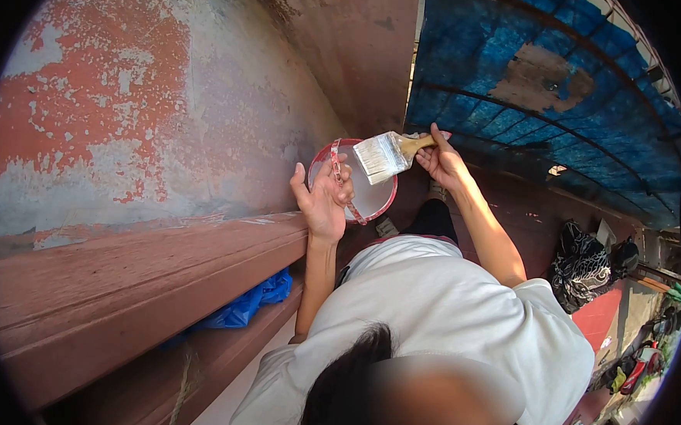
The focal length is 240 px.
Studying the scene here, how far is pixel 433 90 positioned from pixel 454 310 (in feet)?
1.799

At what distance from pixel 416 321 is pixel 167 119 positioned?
1.059 feet

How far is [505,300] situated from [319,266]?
10.30 inches

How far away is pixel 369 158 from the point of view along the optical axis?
388mm

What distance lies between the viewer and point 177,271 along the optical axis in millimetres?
123

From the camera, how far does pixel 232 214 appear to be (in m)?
0.350

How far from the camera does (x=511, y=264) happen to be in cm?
31.8

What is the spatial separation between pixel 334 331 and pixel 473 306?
14.2 centimetres

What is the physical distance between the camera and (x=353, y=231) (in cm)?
140.3

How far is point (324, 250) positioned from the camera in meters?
0.346

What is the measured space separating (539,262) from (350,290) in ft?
5.458

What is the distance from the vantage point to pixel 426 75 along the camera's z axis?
0.446 m

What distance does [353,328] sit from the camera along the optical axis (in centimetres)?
22.1

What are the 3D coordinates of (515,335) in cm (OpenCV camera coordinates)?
(14.3, 9.9, 13.4)

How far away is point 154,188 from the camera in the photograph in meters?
0.194

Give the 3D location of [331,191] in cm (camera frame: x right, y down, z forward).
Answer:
(-1.4, -3.1, 35.9)

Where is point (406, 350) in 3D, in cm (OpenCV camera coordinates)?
(5.5, 11.4, 16.7)

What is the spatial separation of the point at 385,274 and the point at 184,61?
1.136 ft
